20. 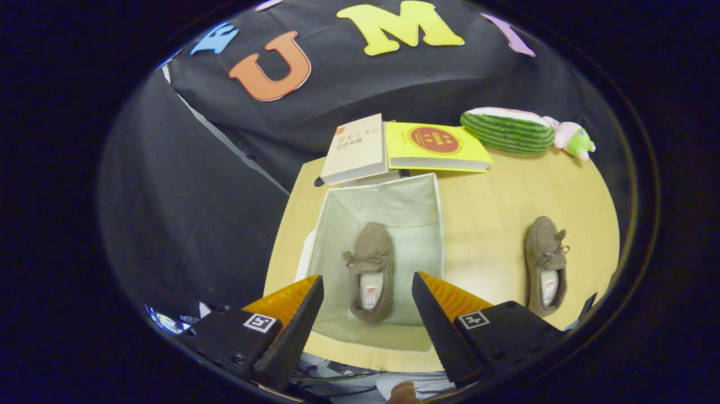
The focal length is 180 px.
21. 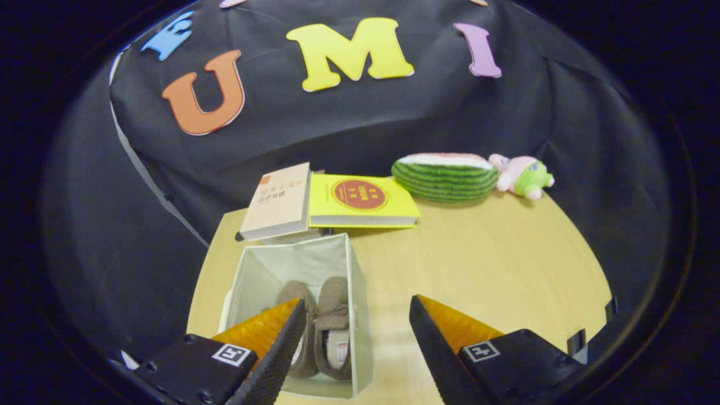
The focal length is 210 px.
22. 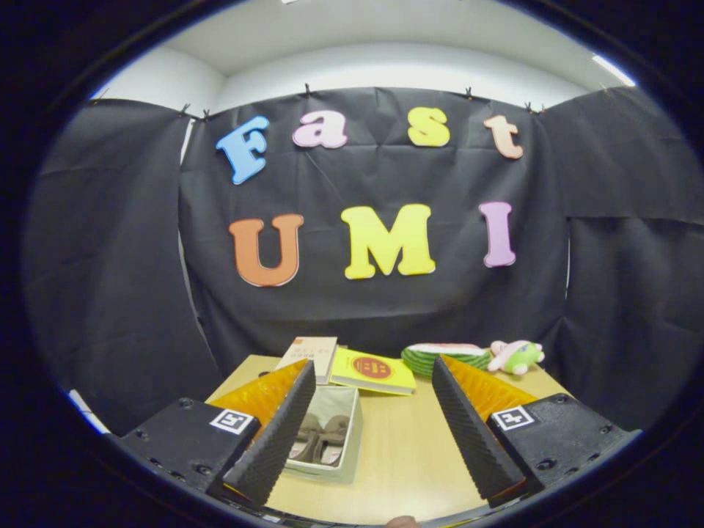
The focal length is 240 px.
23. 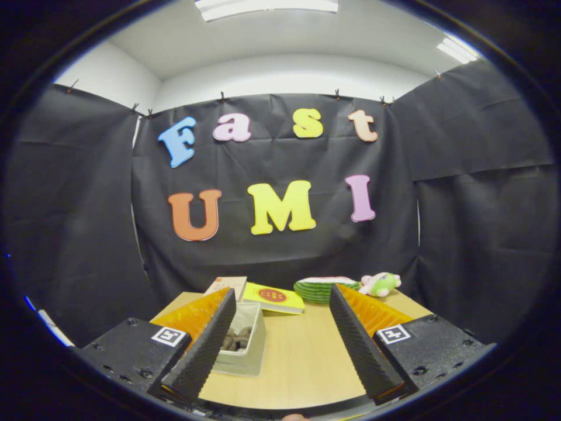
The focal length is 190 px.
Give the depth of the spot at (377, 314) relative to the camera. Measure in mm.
86mm from the camera.

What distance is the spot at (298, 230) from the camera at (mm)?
Close to 982mm.

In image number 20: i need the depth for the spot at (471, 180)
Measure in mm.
I'd say 388mm.

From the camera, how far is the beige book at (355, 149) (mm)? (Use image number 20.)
The camera is 442mm from the beige book at (355, 149).

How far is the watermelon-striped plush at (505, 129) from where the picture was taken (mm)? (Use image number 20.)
304mm or so.

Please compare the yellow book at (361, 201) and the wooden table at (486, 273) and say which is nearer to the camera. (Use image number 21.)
Going with the wooden table.

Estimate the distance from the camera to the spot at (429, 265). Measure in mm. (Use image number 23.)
I'd say 794mm.

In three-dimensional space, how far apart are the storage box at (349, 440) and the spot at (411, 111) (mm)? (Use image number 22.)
Straight line: 1266mm.

